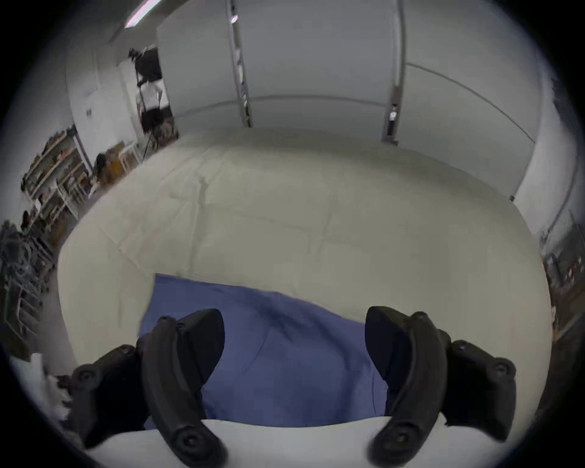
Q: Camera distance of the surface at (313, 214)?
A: Roughly 31.2 centimetres.
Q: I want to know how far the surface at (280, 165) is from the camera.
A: Roughly 44.1 centimetres.
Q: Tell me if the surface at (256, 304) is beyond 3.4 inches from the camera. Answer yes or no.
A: Yes.
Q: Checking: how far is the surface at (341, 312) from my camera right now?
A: Roughly 19.8 centimetres.
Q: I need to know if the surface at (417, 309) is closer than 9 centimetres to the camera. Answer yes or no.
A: No.
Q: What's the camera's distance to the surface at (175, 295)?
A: Roughly 21.7 centimetres.
